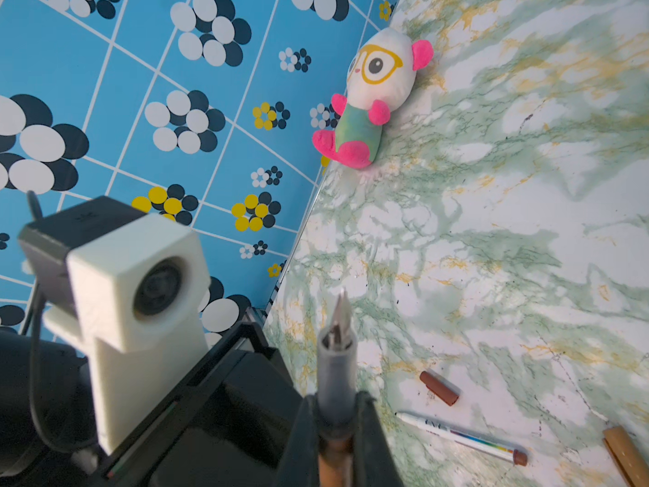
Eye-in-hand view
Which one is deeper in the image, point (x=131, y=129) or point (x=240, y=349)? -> Between point (x=240, y=349) and point (x=131, y=129), the more distant from the lens is point (x=131, y=129).
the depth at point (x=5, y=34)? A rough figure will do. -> The z-distance from the camera to point (x=5, y=34) is 15in.
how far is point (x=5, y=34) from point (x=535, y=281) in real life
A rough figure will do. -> Taking depth into account, point (x=535, y=281) and point (x=5, y=34) are 26in apart.
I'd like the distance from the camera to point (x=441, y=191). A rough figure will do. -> Point (x=441, y=191) lies at roughly 15in from the camera.
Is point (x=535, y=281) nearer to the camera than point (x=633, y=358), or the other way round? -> Out of point (x=633, y=358) and point (x=535, y=281), closest to the camera is point (x=633, y=358).
